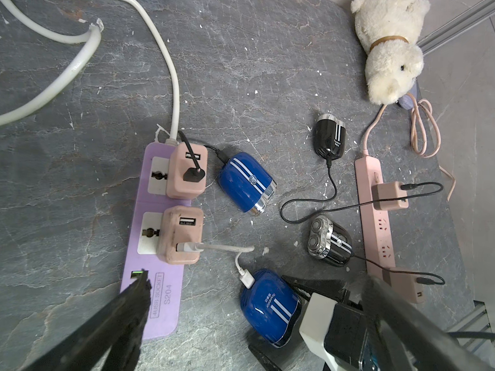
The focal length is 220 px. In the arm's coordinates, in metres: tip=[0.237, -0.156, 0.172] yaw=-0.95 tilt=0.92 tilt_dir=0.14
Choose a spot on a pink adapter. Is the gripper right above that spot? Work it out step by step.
Pink adapter: at (180, 235)
Going straight down, the gripper lands at: (183, 267)
Gap right in the picture: about -0.016 m
Gap up in the picture: about 0.025 m
Picture right, in the arm's axes = (cos(yaw), sin(yaw)) = (cos(-0.95), sin(-0.95)) = (0.582, -0.813)
Picture up, in the arm's axes = (-sin(yaw), cos(yaw)) = (0.813, 0.582)
Move = gap right * picture right + gap up * picture up = -0.016 * (0.582, -0.813) + 0.025 * (0.813, 0.582) = (0.011, 0.028) m
New position = tip + move = (0.237, -0.156) + (0.011, 0.028) = (0.248, -0.128) m
Distance to move = sqrt(0.011^2 + 0.028^2) = 0.030 m
Lined up (within 0.02 m)? 0.030 >= 0.02, so no
